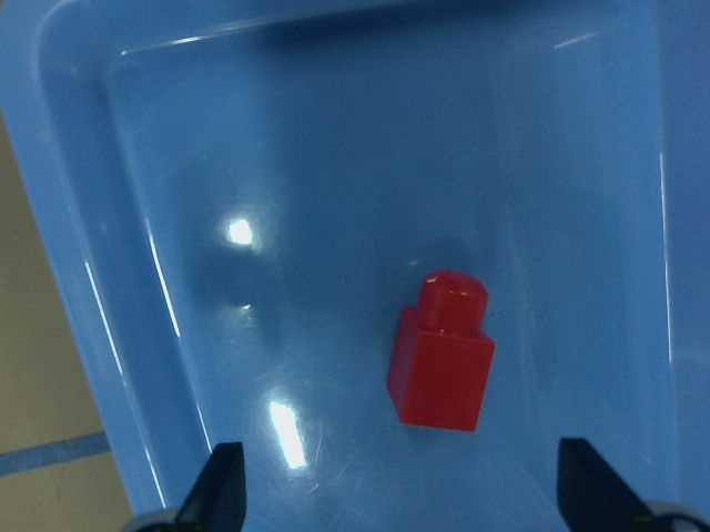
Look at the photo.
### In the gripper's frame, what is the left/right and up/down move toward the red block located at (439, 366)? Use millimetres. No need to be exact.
18 millimetres right and 17 millimetres up

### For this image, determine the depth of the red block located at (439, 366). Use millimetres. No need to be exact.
193 millimetres

